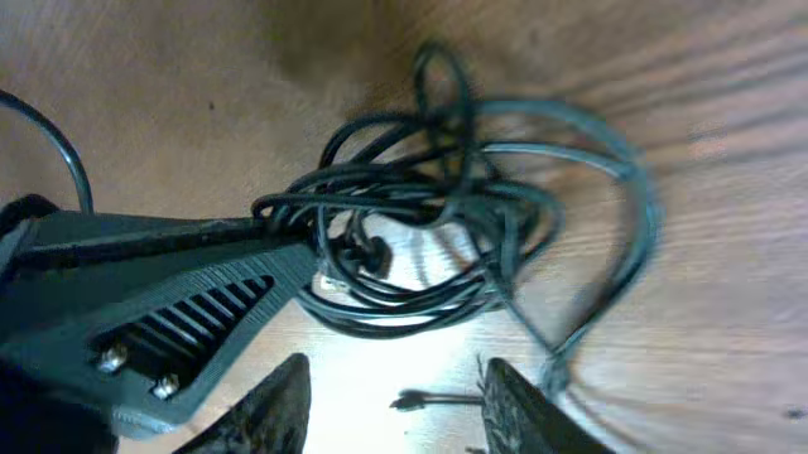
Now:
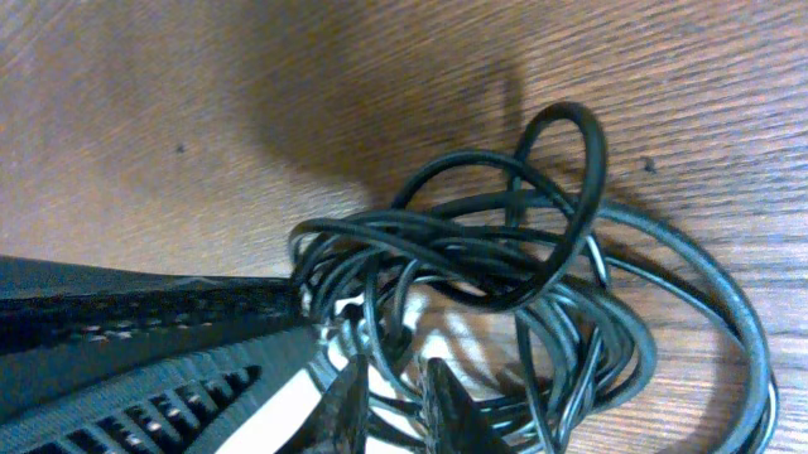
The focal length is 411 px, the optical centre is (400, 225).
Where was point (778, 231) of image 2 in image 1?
[628, 69]
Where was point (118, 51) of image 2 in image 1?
[151, 35]
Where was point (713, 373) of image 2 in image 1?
[613, 194]
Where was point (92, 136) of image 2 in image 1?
[146, 112]
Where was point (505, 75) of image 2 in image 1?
out of view
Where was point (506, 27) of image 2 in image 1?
out of view
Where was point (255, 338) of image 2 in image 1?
moved
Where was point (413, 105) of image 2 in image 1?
[367, 29]
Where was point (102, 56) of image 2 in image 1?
[141, 42]
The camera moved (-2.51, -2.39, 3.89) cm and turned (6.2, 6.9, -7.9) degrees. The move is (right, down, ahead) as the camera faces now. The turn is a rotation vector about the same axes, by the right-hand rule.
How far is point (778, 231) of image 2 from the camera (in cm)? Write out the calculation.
In image 1: (628, 69)
Lens distortion: small
With the camera's turn undone = (628, 69) rotated by (-6.2, -6.9, 7.9) degrees = (576, 152)
Parallax in x = 576 - 778 = -202 px
Pixels from centre = 576 - 400 = 176 px
Depth = (focal length * move right - pixels from centre * move ahead) / parallax = (411 * (-2.51) - 176 * 3.89) / (-202) = (-1031.61 - 684.64) / (-202) = -1716.25 / (-202) = 8.5 cm
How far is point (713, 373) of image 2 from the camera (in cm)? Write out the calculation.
In image 1: (613, 194)
Lens distortion: small
With the camera's turn undone = (613, 194) rotated by (-6.2, -6.9, 7.9) degrees = (553, 264)
Parallax in x = 553 - 713 = -160 px
Pixels from centre = 553 - 400 = 153 px
Depth = (focal length * move right - pixels from centre * move ahead) / parallax = (411 * (-2.51) - 153 * 3.89) / (-160) = (-1031.61 - 595.17) / (-160) = -1626.78 / (-160) = 10.2 cm
